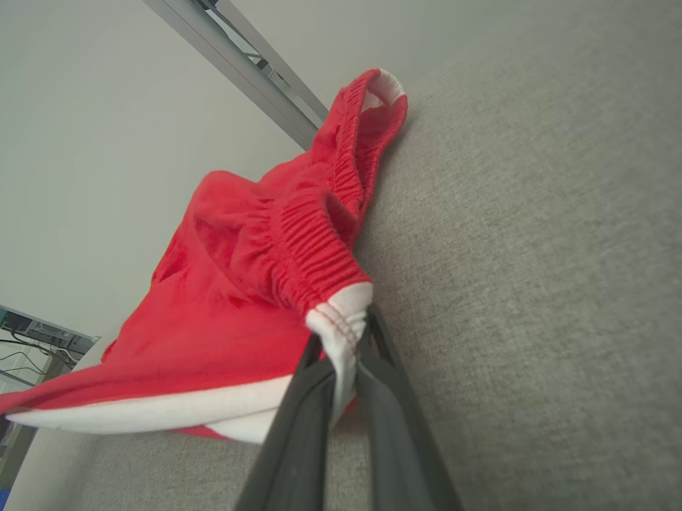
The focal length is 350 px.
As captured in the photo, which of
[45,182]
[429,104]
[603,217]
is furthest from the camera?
[45,182]

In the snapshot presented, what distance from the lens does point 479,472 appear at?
84 millimetres

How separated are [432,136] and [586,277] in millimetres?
115

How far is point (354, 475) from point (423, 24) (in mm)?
514

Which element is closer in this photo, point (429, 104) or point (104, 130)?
point (429, 104)

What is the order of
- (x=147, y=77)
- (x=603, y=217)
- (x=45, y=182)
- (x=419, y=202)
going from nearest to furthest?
(x=603, y=217) < (x=419, y=202) < (x=147, y=77) < (x=45, y=182)

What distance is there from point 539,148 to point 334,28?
0.425 meters

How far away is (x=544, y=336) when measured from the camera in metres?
0.092

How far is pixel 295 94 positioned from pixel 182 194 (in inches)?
11.23

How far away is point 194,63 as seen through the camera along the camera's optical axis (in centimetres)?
49.2

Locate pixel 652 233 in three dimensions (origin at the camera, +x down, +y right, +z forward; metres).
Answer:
(-0.006, 0.080, 0.087)

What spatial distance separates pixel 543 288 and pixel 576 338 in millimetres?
17

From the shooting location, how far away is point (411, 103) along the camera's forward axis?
22.6cm

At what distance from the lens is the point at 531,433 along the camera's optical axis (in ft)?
0.267

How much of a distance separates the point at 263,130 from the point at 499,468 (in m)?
0.563

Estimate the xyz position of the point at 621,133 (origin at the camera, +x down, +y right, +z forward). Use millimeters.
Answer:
(-38, 88, 109)

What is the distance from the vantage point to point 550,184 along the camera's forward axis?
117 mm

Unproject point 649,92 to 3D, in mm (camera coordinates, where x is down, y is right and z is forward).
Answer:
(-52, 98, 110)

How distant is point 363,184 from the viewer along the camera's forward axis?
0.190 meters

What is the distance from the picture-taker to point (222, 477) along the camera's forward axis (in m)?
0.145

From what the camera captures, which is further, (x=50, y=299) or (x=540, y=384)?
(x=50, y=299)

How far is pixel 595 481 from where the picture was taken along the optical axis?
0.069m

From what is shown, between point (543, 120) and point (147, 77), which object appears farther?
point (147, 77)
